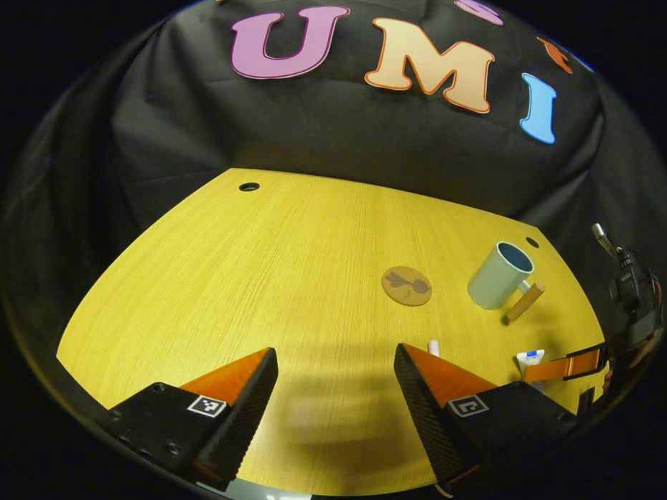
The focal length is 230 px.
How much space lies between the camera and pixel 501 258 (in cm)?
26.1

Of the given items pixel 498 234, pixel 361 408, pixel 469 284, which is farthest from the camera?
pixel 498 234

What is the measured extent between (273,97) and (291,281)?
534 millimetres

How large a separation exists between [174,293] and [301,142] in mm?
523

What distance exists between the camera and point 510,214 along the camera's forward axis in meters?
0.65

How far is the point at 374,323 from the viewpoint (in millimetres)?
275

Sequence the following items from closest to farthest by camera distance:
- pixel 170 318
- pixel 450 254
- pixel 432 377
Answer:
1. pixel 432 377
2. pixel 170 318
3. pixel 450 254

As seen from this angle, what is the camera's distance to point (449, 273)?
14.66 inches

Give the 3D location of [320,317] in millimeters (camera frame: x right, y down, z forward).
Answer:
(-16, 95, 274)

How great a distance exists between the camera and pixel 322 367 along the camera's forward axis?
219mm

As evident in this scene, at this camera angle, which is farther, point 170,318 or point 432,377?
point 170,318

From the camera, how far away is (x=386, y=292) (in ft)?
1.05

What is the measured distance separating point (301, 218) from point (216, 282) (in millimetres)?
225

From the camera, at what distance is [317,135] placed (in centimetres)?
54.8

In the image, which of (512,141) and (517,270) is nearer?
(517,270)

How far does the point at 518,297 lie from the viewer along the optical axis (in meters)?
0.33

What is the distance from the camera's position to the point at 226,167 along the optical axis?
2.056 ft

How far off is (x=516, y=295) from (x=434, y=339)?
24.1 cm

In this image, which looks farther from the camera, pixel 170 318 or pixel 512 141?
pixel 512 141

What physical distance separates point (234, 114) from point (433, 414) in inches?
28.98

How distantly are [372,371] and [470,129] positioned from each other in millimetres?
686

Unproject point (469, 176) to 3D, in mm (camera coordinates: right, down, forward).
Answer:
(413, -260, 585)

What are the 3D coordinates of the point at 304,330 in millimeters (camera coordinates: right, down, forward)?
(-35, 108, 256)
